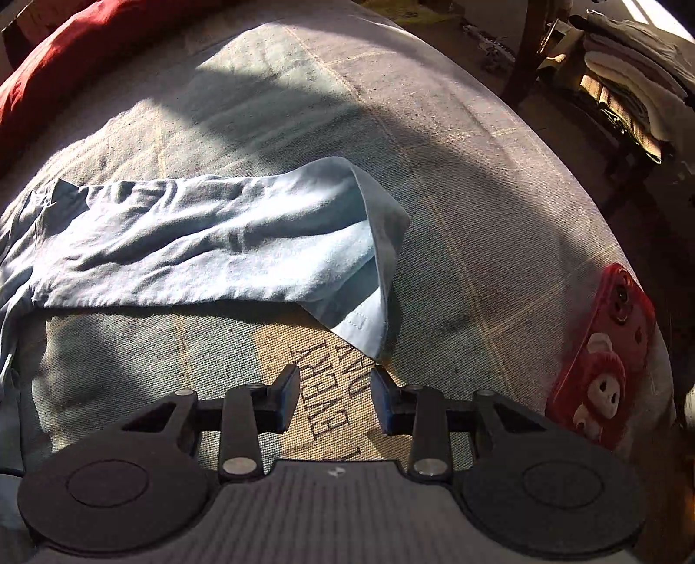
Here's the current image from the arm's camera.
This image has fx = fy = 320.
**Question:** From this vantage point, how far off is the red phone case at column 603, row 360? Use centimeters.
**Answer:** 14.9

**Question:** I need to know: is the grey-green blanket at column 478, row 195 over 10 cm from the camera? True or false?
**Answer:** true

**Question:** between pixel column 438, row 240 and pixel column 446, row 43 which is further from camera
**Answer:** pixel column 446, row 43

